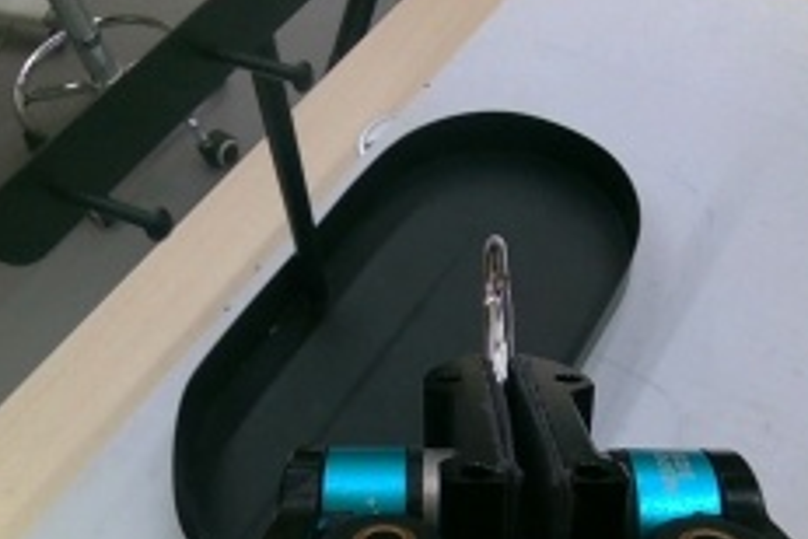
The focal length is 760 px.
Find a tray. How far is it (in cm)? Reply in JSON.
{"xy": [438, 229], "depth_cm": 43.1}
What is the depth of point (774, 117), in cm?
45.6
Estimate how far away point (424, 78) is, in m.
0.512
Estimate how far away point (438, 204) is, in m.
0.440
